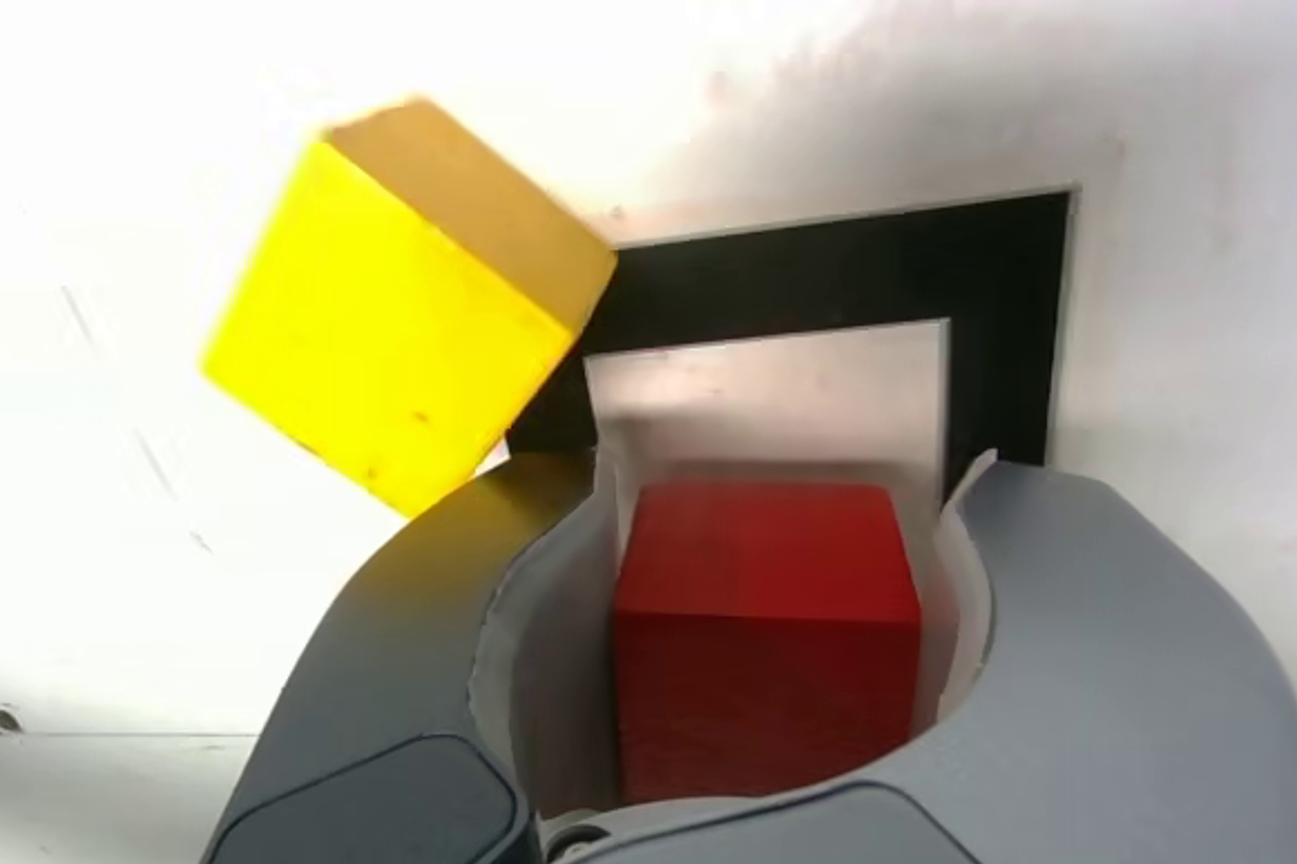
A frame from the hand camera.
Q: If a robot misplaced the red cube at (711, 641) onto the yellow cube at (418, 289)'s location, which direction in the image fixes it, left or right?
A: Right.
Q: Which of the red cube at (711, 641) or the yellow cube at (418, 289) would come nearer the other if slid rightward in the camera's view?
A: The yellow cube.
